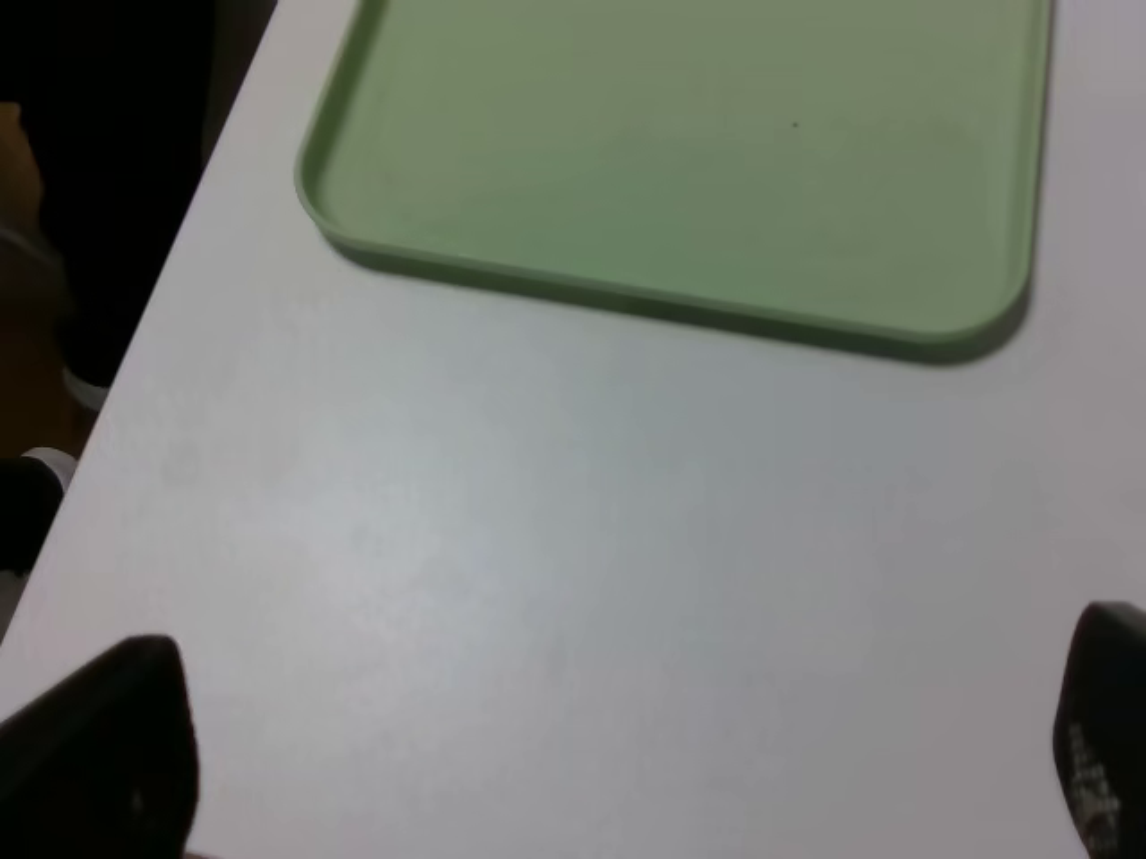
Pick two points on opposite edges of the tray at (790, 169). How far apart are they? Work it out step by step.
Actual span: about 26.5 cm
Edges: (296, 179), (1037, 179)
Apparent span = 1037 - 296 = 741 px
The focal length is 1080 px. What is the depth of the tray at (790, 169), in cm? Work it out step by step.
Depth = focal length * actual span / apparent span = 1080 * 26.5 / 741 = 38.6 cm
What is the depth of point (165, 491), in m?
0.364
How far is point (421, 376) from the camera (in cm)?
37.6
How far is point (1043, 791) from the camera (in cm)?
31.4
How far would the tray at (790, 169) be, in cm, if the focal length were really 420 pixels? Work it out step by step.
Depth = focal length * actual span / apparent span = 420 * 26.5 / 741 = 15.0 cm
